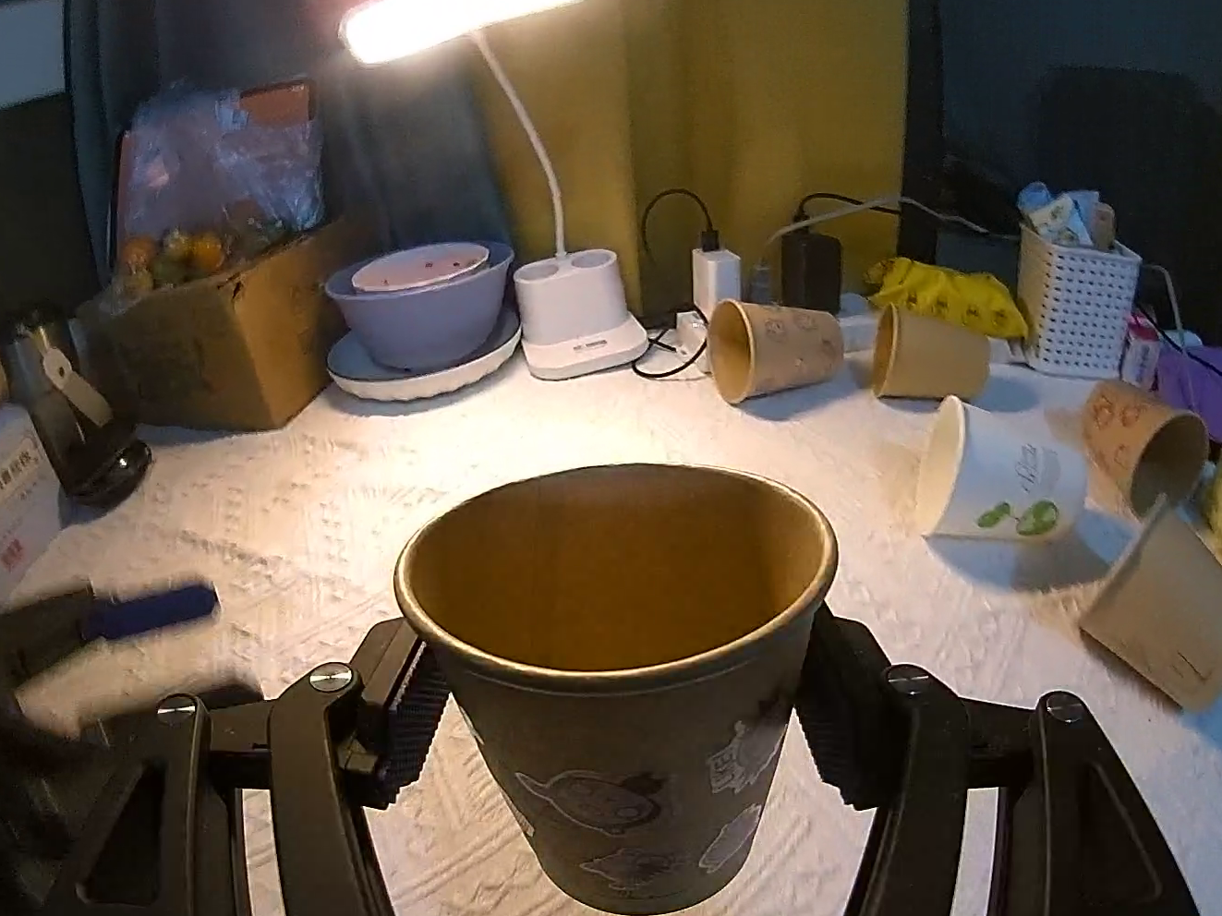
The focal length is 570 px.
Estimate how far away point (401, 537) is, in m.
0.29
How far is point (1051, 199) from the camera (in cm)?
35.4
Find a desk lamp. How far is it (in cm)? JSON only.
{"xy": [581, 327], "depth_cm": 47.4}
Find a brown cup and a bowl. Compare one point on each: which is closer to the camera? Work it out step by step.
Brown cup: at (766, 348), depth ≈ 35.9 cm
Bowl: at (428, 327), depth ≈ 40.9 cm
Comparison: 35.9 < 40.9
Answer: brown cup
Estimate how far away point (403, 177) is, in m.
0.49
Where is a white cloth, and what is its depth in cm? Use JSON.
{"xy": [299, 519], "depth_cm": 30.6}
